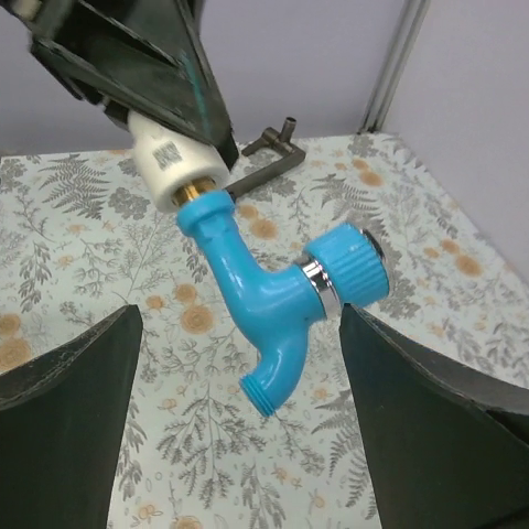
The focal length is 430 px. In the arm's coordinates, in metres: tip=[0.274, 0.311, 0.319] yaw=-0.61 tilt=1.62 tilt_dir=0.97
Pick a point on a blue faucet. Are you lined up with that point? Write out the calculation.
Blue faucet: at (273, 305)
Spot straight below the gripper: (194, 520)
Gap right in the image ≈ 0.016 m
Gap up in the image ≈ 0.019 m
Image right, in the arm's axes = (cos(yaw), sin(yaw)) = (cos(-0.61), sin(-0.61)) = (0.820, -0.573)
Image up, in the arm's axes = (-sin(yaw), cos(yaw)) = (0.573, 0.820)
Move = gap right × image right + gap up × image up = 0.016 × (0.820, -0.573) + 0.019 × (0.573, 0.820) = (0.024, 0.006) m
Target = tip + move = (0.274, 0.311) + (0.024, 0.006) = (0.298, 0.317) m
Distance to move = √(0.024² + 0.006²) = 0.025 m
Lined up (within 0.02 m)? 0.025 ≥ 0.02, so no
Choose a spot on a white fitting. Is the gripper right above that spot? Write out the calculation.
White fitting: at (171, 159)
Spot straight below the gripper: (194, 520)
Gap right in the image ≈ -0.031 m
Gap up in the image ≈ 0.070 m
Image right, in the arm's axes = (cos(yaw), sin(yaw)) = (cos(-0.61), sin(-0.61)) = (0.820, -0.573)
Image up, in the arm's axes = (-sin(yaw), cos(yaw)) = (0.573, 0.820)
Move = gap right × image right + gap up × image up = -0.031 × (0.820, -0.573) + 0.070 × (0.573, 0.820) = (0.015, 0.075) m
Target = tip + move = (0.274, 0.311) + (0.015, 0.075) = (0.289, 0.386) m
Distance to move = √(0.015² + 0.075²) = 0.076 m
Lined up (within 0.02 m)? 0.076 ≥ 0.02, so no
